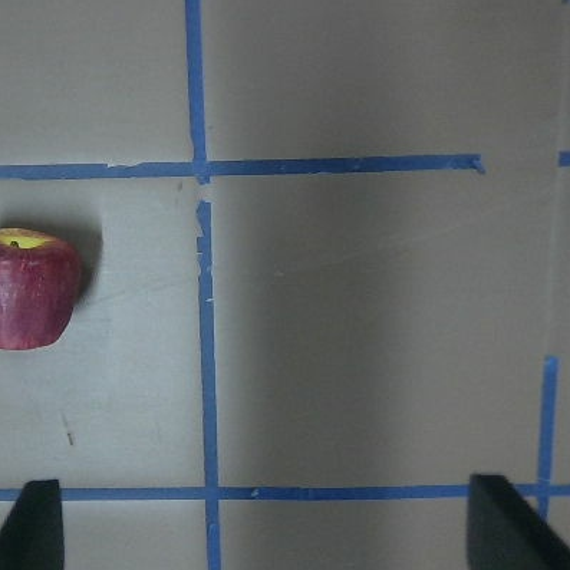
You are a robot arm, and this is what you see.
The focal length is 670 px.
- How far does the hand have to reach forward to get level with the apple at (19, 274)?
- 0.236 m
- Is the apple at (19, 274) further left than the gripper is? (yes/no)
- yes
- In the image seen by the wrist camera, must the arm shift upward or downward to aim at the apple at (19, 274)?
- up
